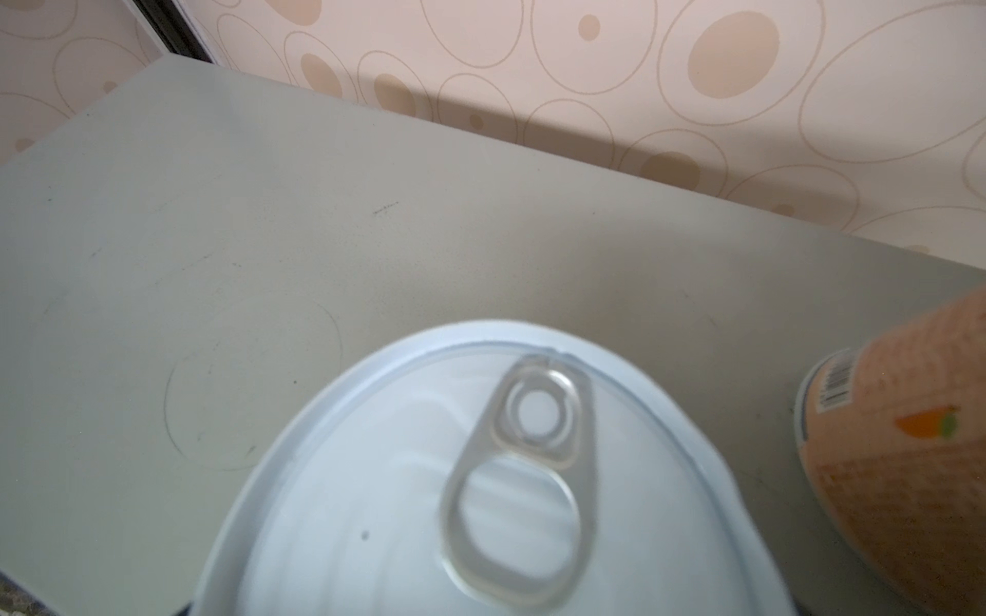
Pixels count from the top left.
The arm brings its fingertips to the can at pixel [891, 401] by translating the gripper ten centimetres right, three centimetres up and zero centimetres forward.
